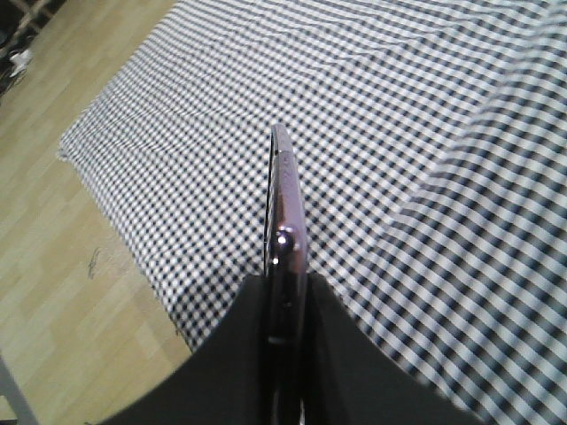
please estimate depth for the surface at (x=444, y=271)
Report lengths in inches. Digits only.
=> 18.6
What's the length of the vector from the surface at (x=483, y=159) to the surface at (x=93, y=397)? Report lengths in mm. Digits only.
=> 1400
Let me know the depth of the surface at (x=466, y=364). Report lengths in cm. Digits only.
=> 42.4
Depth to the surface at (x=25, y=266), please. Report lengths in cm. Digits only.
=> 193.7
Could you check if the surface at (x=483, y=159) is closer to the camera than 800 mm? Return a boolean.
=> True
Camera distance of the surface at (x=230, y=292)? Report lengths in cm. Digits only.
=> 69.1
